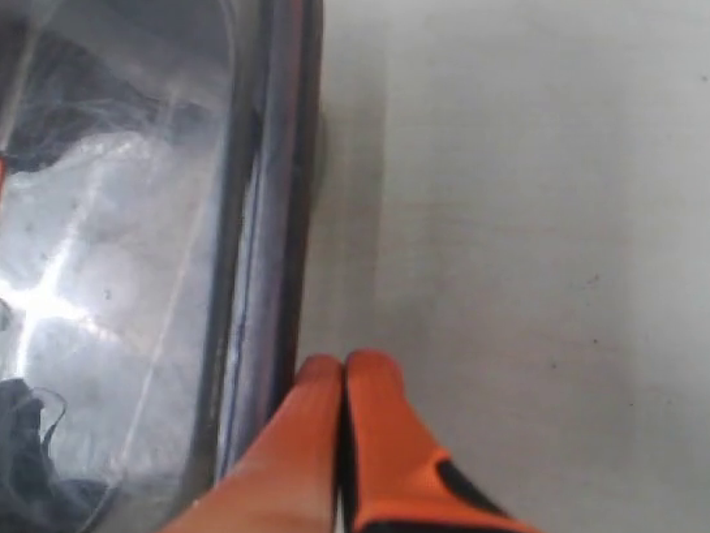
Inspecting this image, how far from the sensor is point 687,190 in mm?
153

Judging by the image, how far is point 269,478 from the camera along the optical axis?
0.077 metres

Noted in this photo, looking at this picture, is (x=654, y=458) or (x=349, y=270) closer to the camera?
(x=654, y=458)

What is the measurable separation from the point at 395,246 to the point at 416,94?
0.148ft

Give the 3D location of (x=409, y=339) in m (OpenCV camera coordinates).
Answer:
(0.015, 0.020, 0.180)

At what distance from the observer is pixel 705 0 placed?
0.506ft

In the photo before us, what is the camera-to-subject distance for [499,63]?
175mm

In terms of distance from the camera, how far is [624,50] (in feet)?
0.529

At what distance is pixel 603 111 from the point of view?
0.162 metres

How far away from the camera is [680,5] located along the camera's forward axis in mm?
156

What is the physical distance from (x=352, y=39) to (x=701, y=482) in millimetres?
150

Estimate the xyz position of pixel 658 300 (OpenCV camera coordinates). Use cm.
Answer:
(7.1, 0.8, 15.3)

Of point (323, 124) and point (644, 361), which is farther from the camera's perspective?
point (323, 124)

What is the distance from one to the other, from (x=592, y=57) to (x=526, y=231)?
48 mm

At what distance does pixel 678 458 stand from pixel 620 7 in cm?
11.0

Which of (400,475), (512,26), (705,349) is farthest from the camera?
(512,26)

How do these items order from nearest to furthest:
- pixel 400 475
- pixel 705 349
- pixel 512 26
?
pixel 400 475 < pixel 705 349 < pixel 512 26

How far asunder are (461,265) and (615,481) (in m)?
0.063

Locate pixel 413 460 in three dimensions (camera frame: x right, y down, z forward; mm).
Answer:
(7, 24, 82)

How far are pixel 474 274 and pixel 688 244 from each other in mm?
51

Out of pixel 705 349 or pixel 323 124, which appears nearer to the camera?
pixel 705 349

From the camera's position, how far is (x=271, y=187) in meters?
0.115

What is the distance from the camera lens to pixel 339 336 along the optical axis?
189mm
